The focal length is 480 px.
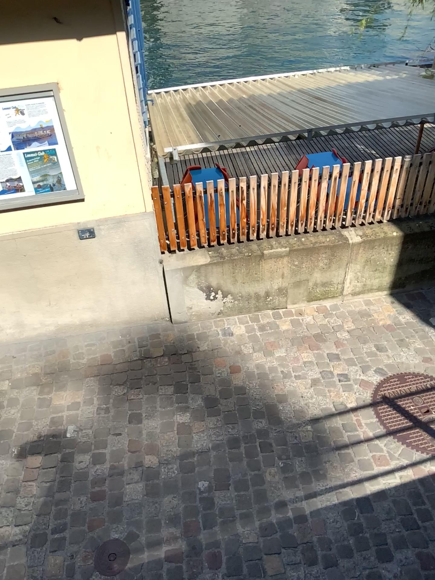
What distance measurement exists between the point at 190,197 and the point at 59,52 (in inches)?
48.0

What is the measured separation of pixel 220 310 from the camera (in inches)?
160

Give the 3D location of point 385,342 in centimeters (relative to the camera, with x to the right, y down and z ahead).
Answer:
(137, 44, 396)

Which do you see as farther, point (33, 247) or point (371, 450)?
point (33, 247)

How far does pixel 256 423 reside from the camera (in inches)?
129

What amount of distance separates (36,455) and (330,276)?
8.63ft

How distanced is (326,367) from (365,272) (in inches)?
38.0

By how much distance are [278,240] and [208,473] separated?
1824 millimetres

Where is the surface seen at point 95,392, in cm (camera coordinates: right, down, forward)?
(-90, 75, 351)

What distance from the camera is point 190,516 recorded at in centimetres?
276

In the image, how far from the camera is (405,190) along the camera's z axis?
3.88m

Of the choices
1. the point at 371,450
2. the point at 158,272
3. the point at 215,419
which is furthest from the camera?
the point at 158,272

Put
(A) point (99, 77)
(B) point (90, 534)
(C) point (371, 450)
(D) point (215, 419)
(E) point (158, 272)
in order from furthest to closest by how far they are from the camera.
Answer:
(E) point (158, 272)
(D) point (215, 419)
(C) point (371, 450)
(A) point (99, 77)
(B) point (90, 534)

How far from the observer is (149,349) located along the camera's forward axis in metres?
3.85

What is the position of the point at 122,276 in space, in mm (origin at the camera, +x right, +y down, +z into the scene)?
(-737, -92, 3697)

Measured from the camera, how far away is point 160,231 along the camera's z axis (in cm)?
352

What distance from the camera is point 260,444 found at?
10.3 feet

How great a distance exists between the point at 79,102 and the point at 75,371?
1.92 meters

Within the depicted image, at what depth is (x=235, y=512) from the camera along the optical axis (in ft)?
9.11

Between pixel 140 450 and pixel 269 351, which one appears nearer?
pixel 140 450

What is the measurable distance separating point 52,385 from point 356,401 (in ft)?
7.24

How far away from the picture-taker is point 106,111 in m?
2.98
